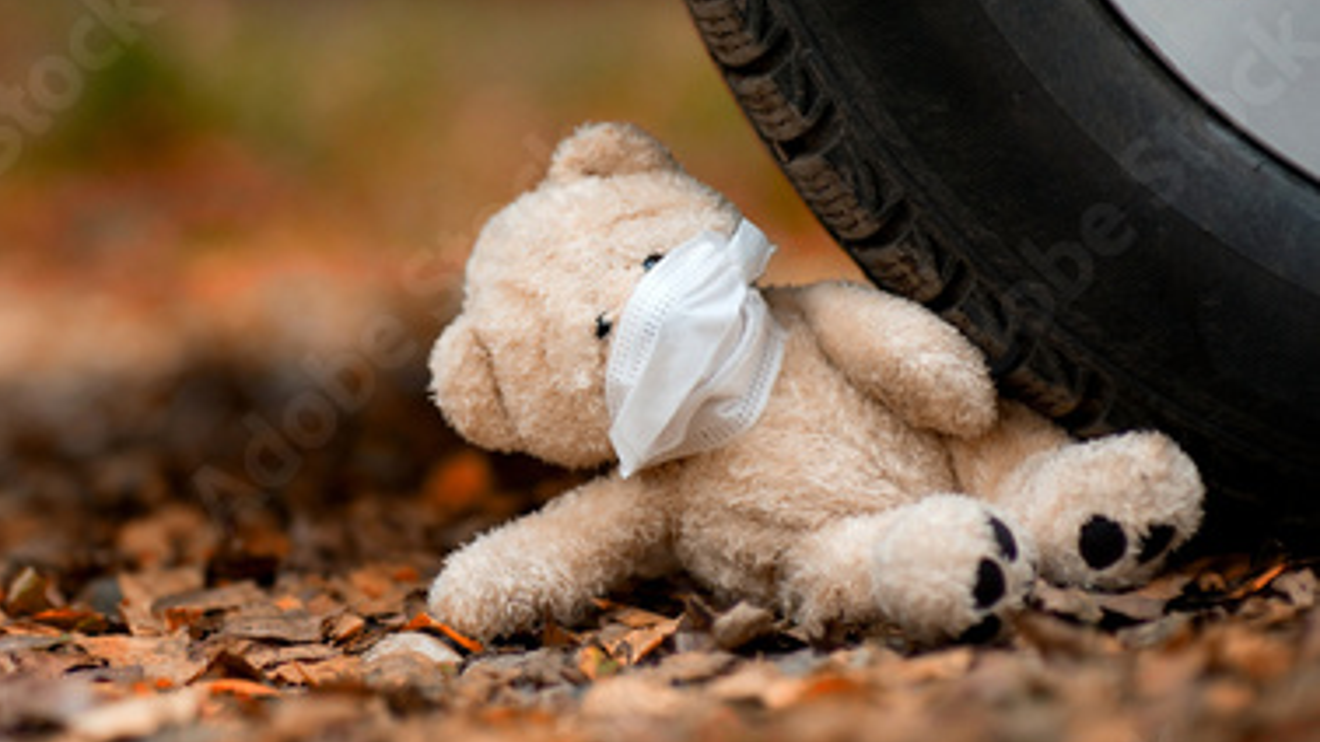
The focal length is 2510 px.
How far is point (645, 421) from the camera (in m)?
0.826
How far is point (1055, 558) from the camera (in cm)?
80.9
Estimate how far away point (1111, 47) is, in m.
0.811
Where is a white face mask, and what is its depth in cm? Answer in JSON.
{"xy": [695, 351], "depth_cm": 82.4}
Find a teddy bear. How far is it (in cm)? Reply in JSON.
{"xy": [758, 432], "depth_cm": 83.9}
